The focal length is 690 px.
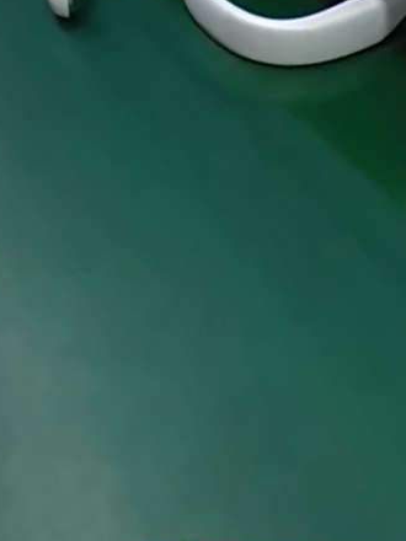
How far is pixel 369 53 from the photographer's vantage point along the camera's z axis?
637mm

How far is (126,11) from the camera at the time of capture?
0.616m

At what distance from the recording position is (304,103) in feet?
2.115

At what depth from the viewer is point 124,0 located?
620mm

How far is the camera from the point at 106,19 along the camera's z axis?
607 millimetres

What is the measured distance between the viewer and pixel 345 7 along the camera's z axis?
58.4cm

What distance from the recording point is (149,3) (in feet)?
2.054

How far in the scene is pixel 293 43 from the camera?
586mm

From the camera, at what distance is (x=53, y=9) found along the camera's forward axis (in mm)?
587
